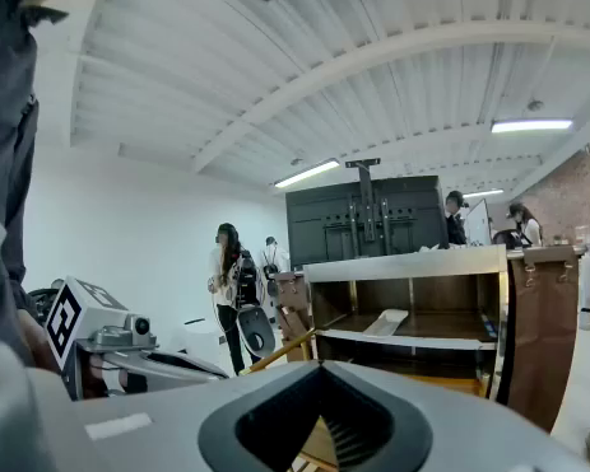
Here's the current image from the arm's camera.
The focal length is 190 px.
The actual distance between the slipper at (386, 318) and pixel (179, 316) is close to 273 cm.
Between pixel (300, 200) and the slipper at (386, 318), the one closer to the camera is the slipper at (386, 318).
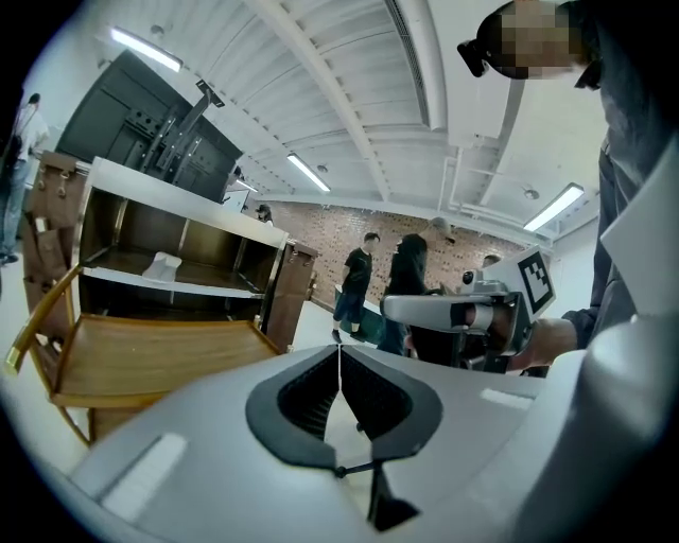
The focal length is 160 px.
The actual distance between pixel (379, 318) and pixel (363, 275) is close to 89 cm.
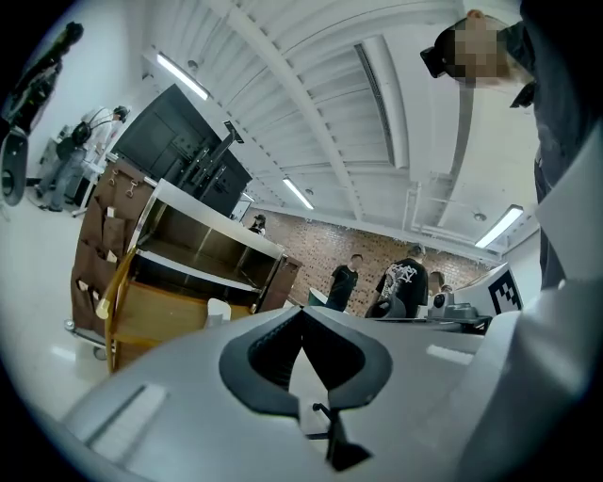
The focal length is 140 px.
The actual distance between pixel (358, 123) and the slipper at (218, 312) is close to 239 cm.
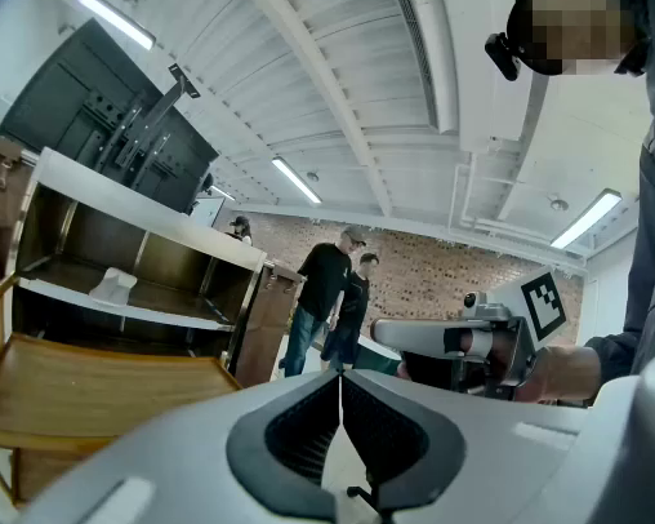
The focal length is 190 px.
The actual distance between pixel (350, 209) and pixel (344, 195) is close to 33 cm.
